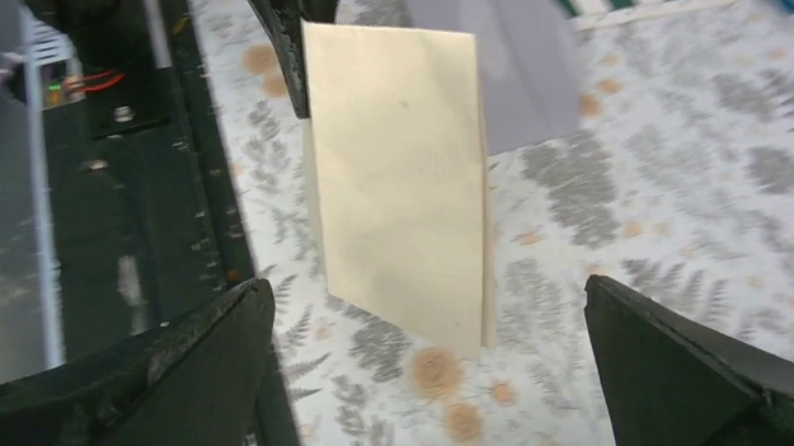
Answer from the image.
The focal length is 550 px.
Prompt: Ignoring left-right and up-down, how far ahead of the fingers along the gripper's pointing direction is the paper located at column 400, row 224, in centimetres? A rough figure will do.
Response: 2

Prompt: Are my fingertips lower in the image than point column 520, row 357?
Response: no

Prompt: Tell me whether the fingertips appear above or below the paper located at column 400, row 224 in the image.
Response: below

